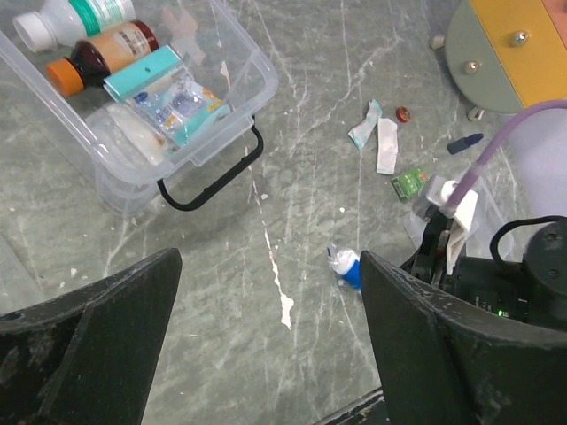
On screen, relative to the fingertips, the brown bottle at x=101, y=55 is higher.
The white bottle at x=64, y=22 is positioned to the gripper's left.
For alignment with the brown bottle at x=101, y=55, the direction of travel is left.
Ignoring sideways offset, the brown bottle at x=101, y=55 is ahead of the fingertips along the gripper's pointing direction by 22.4 centimeters.
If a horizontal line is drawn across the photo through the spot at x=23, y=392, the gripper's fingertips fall above it.
